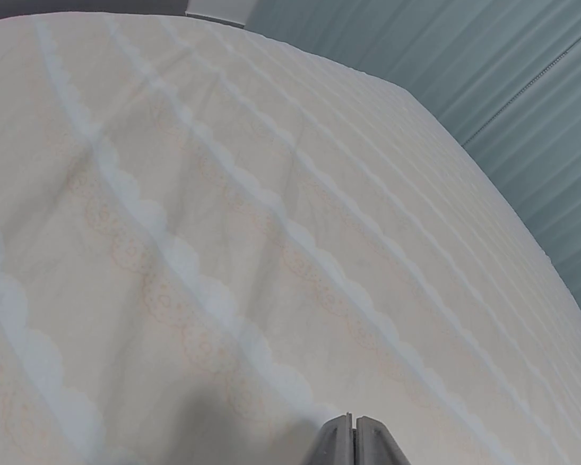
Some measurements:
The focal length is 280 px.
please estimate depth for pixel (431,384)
approx. 15.4 cm

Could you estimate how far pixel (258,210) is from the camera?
approx. 18.5 cm

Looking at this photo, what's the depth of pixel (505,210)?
approx. 71.0 cm

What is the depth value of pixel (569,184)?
approx. 88.2 cm

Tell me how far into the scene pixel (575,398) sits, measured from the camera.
approx. 24.9 cm

